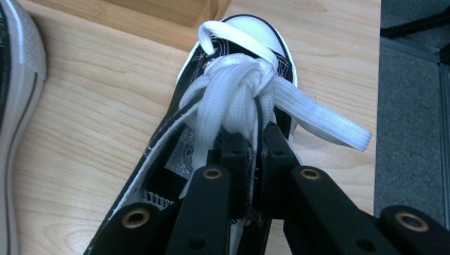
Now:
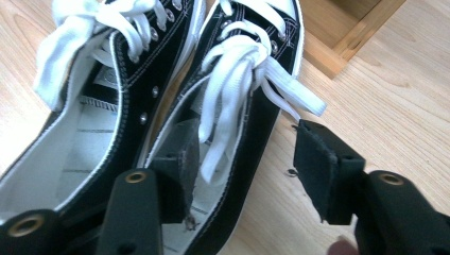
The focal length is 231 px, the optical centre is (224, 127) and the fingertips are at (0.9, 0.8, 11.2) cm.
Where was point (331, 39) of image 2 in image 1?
[189, 19]
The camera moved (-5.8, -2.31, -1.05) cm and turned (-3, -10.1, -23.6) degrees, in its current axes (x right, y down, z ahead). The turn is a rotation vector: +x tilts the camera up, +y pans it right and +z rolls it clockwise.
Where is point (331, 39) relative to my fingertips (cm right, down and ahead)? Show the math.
Match in image 1: (189, 19)
Lens distortion: small
With the camera's turn undone = (189, 19) rotated by (3, 10.1, 23.6) degrees = (279, 7)
Disparity in x = 279 - 331 = -52 px
Pixels from centre = 279 - 224 = 55 px
Depth = (focal length · move right - pixels from centre · move ahead) / disparity = (231 · (-5.8) - 55 · (-1.05)) / (-52) = (-1339.8 - (-57.75)) / (-52) = -1282.05 / (-52) = 24.7 cm
Right of the camera ≈ 11.6 cm
Down from the camera ≈ -9.5 cm
From the fingertips = (right, down, depth) - fingertips = (11.6, -9.5, 24.7) - (0.9, 0.8, 11.2) = (10.7, -10.3, 13.5) cm
Would the fingertips close on that exact spot? no
